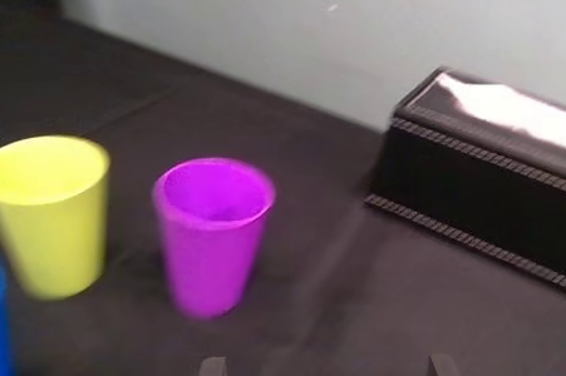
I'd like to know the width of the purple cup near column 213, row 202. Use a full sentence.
Width-wise, the purple cup near column 213, row 202 comes in at 0.058 m.
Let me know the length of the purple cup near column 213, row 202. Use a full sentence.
In the real world, the longest dimension of the purple cup near column 213, row 202 is about 0.094 m.
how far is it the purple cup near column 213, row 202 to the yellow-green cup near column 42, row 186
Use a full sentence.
In the real scene, the purple cup near column 213, row 202 and the yellow-green cup near column 42, row 186 are separated by 0.105 m, point to point.
